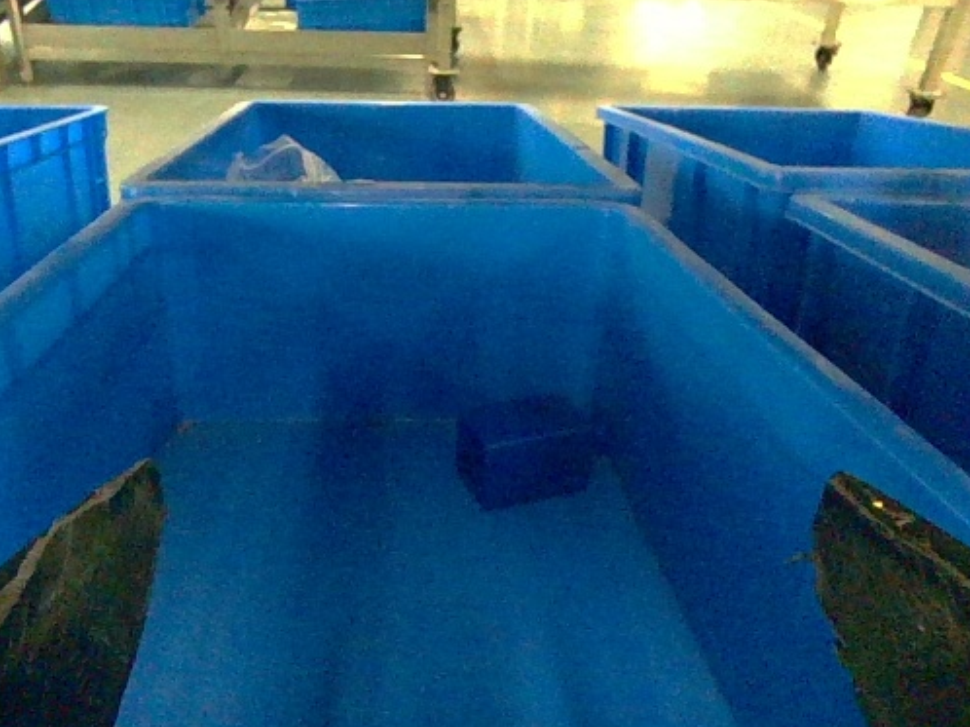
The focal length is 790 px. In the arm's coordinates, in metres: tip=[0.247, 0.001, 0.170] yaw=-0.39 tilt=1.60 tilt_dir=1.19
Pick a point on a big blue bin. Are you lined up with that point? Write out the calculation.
Big blue bin: at (355, 622)
Going straight down, the gripper lands: below the picture
Offset right in the picture: about -0.035 m
Offset up in the picture: about 0.188 m
Picture right, in the arm's axes = (cos(yaw), sin(yaw)) = (cos(-0.39), sin(-0.39)) = (0.925, -0.380)
Picture up, in the arm's axes = (-sin(yaw), cos(yaw)) = (0.380, 0.925)
Move = offset right * picture right + offset up * picture up = -0.035 * (0.925, -0.380) + 0.188 * (0.380, 0.925) = (0.039, 0.187) m
New position = tip + move = (0.247, 0.001) + (0.039, 0.187) = (0.286, 0.188) m
Distance to move = sqrt(0.039^2 + 0.187^2) = 0.191 m
Lined up (within 0.02 m)? 0.191 >= 0.02, so no
